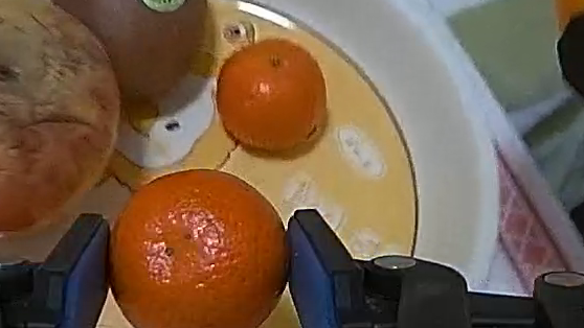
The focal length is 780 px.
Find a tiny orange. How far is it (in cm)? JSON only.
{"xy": [271, 92], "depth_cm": 24.6}
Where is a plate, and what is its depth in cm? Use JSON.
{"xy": [449, 80], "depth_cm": 25.1}
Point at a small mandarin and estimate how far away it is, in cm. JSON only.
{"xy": [198, 256], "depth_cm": 13.9}
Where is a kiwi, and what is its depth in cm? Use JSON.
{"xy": [130, 13], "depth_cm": 24.4}
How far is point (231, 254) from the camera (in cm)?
14.0
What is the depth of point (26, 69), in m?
0.206
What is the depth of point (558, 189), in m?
0.590
